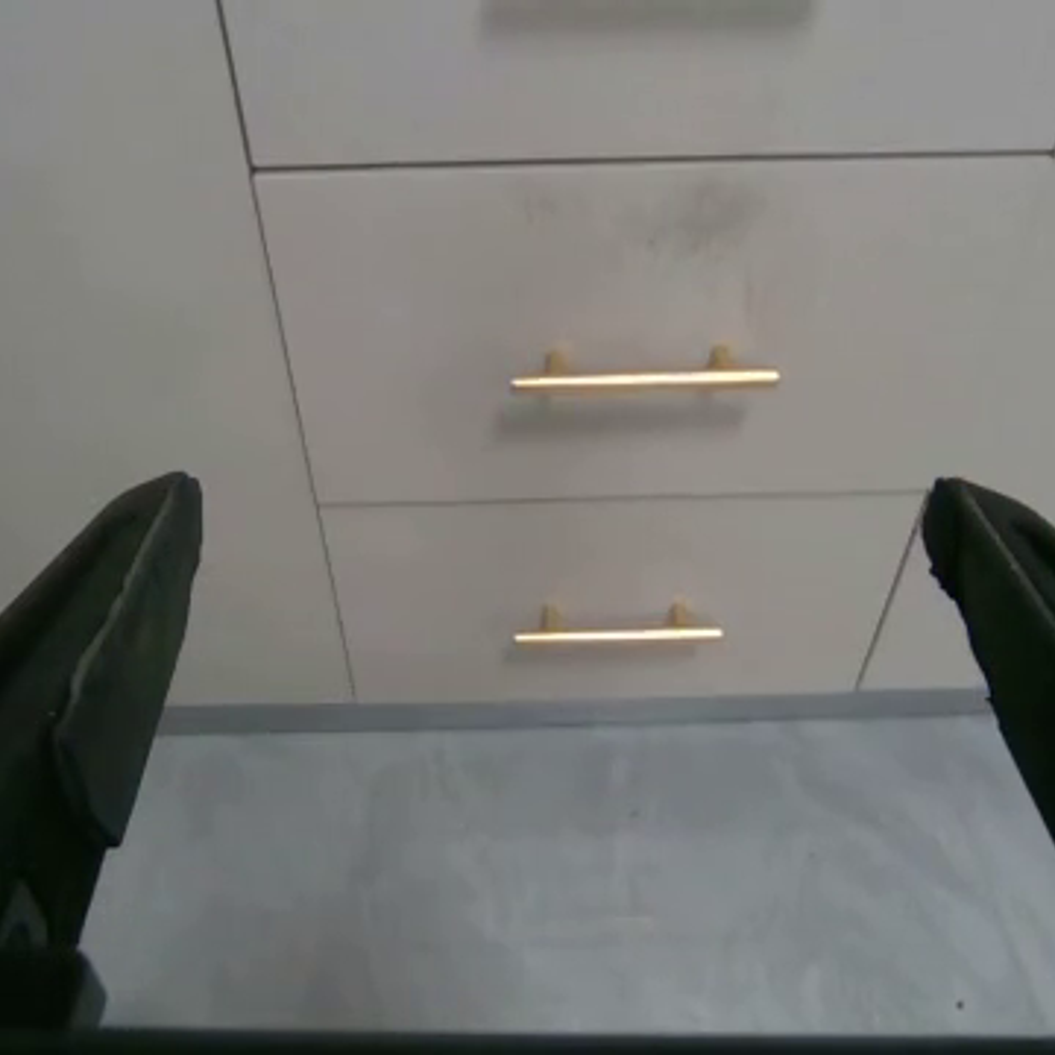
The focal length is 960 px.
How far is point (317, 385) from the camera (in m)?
0.579
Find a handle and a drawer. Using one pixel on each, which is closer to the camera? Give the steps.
Handle: at (722, 376), depth ≈ 57.2 cm
Drawer: at (775, 567), depth ≈ 70.8 cm
Depths: 57.2 < 70.8
Answer: handle
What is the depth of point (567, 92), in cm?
45.8
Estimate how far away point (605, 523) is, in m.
0.670
